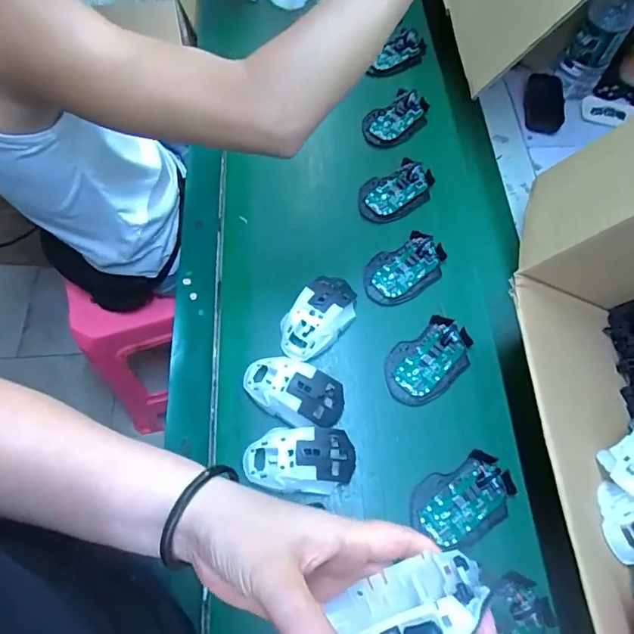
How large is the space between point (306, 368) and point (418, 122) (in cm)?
44.4

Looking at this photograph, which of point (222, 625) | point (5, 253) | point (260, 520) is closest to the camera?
point (260, 520)

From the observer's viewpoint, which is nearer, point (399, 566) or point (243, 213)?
point (399, 566)

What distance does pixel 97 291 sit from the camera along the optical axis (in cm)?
89.0

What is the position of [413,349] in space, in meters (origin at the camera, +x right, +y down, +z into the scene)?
(0.115, 0.038, 0.578)

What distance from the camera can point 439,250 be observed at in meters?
0.63

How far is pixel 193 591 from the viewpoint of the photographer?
1.555ft

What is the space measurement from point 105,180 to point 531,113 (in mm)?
650

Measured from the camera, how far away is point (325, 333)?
57.0cm

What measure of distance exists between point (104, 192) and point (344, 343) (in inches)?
15.53

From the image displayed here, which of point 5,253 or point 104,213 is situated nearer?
point 104,213

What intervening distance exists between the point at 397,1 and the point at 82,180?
1.462 ft

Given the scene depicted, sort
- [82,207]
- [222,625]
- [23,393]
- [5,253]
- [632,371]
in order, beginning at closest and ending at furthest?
[23,393] → [222,625] → [632,371] → [82,207] → [5,253]

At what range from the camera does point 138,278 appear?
839 mm

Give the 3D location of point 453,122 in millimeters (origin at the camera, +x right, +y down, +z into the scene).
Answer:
(209, -299, 742)

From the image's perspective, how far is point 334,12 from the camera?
1.411 feet

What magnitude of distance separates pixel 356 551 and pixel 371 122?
642 millimetres

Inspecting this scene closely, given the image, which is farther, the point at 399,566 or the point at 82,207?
the point at 82,207

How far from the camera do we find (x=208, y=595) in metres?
0.47

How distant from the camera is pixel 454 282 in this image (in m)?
0.62

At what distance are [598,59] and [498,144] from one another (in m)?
0.19

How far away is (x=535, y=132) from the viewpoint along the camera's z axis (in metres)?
0.75

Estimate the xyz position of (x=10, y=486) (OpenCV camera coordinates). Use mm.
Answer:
(-173, 95, 273)
